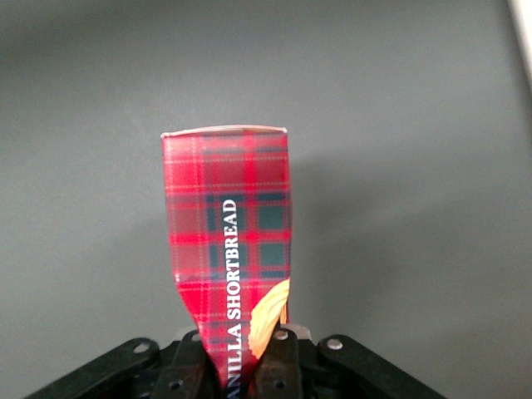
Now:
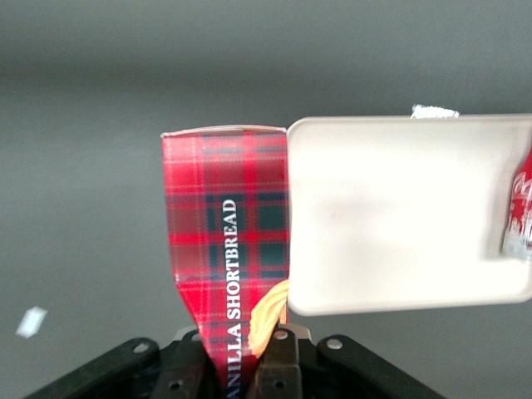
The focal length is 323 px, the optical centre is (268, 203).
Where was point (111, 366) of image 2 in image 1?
on the gripper
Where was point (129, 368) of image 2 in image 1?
on the gripper
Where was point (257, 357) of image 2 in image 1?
moved
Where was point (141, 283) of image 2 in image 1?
[360, 211]
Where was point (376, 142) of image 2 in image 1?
out of view
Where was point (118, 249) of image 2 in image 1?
[320, 176]
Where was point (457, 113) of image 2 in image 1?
out of view
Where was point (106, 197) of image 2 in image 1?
[289, 114]
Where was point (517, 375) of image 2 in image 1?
out of view
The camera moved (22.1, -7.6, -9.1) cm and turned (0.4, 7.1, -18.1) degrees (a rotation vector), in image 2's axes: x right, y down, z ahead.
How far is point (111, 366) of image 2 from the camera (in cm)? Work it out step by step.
Match in image 1: it moves with the camera, so can't triangulate
Depth ≈ 10.0 cm
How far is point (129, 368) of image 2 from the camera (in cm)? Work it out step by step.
Match in image 1: it moves with the camera, so can't triangulate
Depth ≈ 10.0 cm
